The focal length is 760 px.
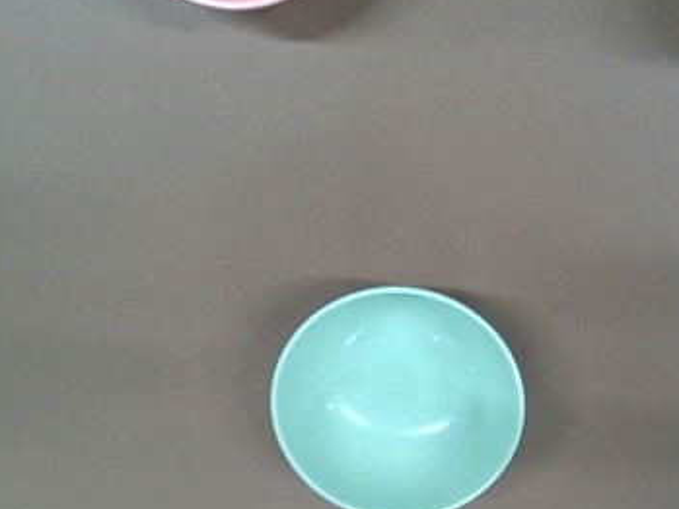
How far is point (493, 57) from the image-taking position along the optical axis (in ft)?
1.32

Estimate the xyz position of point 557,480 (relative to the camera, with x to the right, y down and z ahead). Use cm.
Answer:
(13.6, 14.1, 44.7)

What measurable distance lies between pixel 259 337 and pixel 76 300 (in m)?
0.11

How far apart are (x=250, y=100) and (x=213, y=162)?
4.0cm

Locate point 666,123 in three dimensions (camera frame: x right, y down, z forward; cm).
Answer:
(17.5, -7.1, 39.5)

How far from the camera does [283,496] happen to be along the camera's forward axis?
0.48 m

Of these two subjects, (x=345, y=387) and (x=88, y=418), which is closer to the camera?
(x=345, y=387)

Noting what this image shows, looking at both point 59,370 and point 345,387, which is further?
point 59,370

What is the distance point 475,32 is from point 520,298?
14.7 centimetres

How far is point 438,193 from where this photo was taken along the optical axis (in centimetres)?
42.1

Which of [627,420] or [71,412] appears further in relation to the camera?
[71,412]

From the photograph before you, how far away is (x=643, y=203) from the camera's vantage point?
0.41 m

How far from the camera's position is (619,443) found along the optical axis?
43.6 cm

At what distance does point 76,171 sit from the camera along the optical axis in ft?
1.47

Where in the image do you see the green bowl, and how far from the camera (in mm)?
(395, 403), 446 mm

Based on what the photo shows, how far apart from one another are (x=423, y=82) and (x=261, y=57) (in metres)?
0.09

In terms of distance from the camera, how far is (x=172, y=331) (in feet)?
1.51

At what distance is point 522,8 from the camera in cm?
39.5
